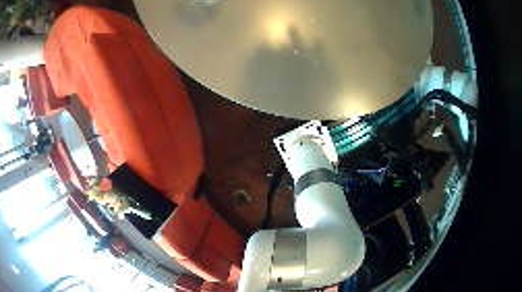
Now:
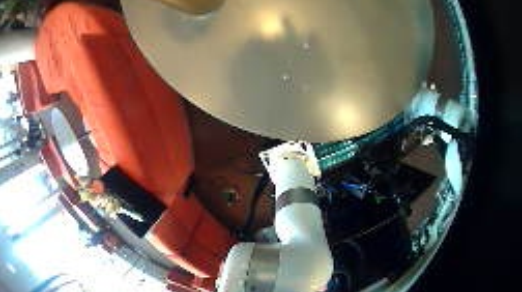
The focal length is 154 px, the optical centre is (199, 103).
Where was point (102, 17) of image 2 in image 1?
[112, 19]
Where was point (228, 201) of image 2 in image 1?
[240, 204]
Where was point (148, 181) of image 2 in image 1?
[157, 179]
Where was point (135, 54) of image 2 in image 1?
[144, 54]
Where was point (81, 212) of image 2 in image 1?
[89, 216]
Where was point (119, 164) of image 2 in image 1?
[127, 162]
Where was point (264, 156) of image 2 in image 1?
[278, 141]
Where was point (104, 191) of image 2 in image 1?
[112, 189]
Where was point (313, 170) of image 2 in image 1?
[331, 155]
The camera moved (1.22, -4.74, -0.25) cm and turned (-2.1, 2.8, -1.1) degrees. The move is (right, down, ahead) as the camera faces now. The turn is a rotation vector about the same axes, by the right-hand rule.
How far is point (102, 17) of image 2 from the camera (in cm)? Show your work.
Match in image 1: (112, 19)
Lens distortion: too large to triangulate
Depth ≈ 91.3 cm
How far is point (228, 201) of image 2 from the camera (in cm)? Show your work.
Match in image 1: (240, 204)
Lens distortion: too large to triangulate
Depth ≈ 133.0 cm
